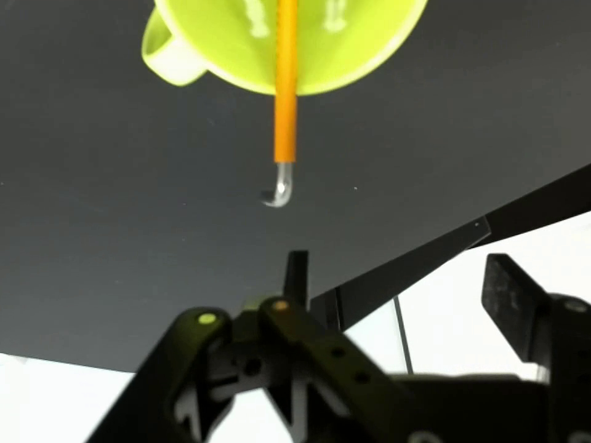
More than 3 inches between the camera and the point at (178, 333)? yes
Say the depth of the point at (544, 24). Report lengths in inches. 10.3 inches
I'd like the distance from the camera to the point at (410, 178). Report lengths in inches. 14.7 inches
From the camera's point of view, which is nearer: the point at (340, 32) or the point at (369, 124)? the point at (340, 32)
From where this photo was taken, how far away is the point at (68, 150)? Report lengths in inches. 12.9 inches
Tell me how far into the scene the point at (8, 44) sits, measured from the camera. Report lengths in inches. 10.2 inches
